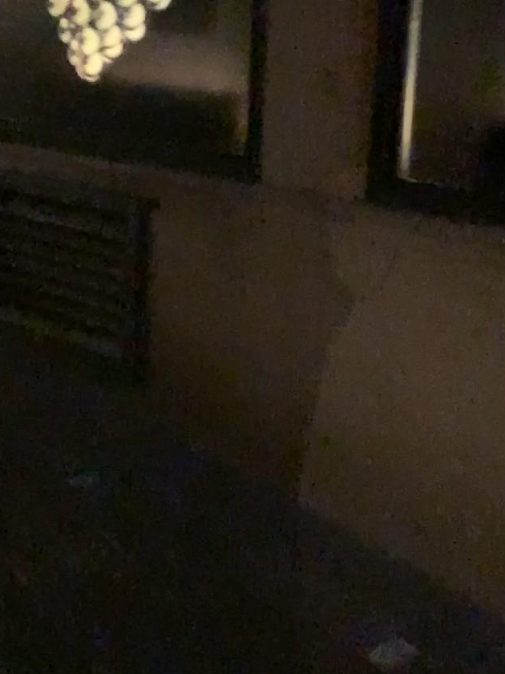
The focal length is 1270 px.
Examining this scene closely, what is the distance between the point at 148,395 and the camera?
302cm

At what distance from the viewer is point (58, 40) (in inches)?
125

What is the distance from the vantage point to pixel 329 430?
2649 millimetres

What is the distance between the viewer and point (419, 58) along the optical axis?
2439mm

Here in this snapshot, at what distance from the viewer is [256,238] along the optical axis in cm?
271

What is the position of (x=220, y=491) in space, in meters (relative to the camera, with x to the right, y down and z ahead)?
(-0.07, 0.33, 2.75)

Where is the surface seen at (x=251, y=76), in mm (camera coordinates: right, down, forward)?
(-3, -559, 2695)

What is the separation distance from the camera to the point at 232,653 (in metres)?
2.19

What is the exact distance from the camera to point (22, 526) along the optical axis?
8.21ft

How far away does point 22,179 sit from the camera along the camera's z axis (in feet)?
10.6

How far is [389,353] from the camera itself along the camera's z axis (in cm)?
250
